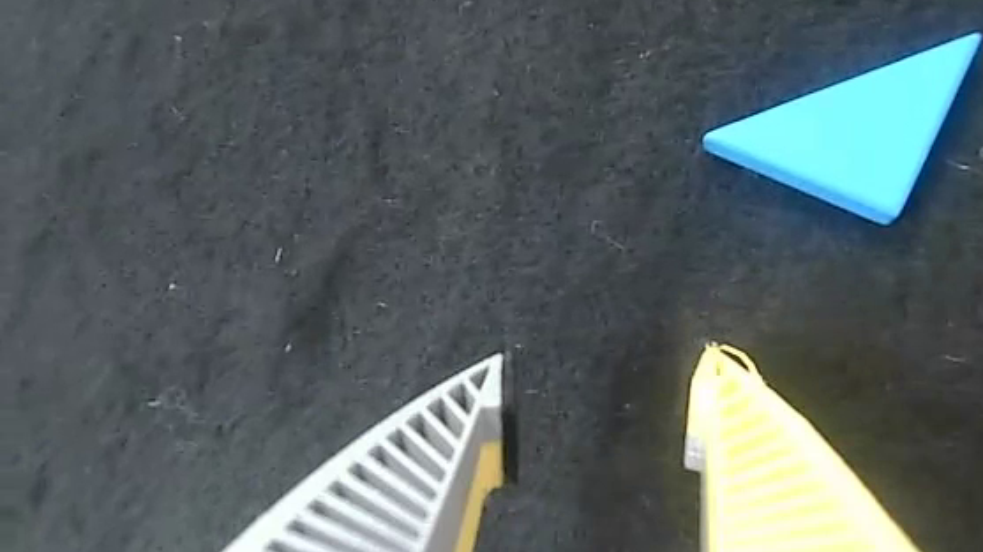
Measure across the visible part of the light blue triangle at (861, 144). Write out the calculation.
Real size ≈ 2.5 cm
Endpoints: (839, 83), (891, 223)
Size in the image = √((891 - 839)² + (223 - 83)²) = 149 px
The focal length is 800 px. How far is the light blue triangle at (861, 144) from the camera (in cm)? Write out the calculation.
Distance = focal length · real size / size in the image = 800 · 2.5 / 149 = 13.4 cm
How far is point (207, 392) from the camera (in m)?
0.158
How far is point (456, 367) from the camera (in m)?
0.147
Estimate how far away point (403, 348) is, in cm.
15.0
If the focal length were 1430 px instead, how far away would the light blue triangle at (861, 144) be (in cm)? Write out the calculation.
Distance = focal length · real size / size in the image = 1430 · 2.5 / 149 = 24.0 cm
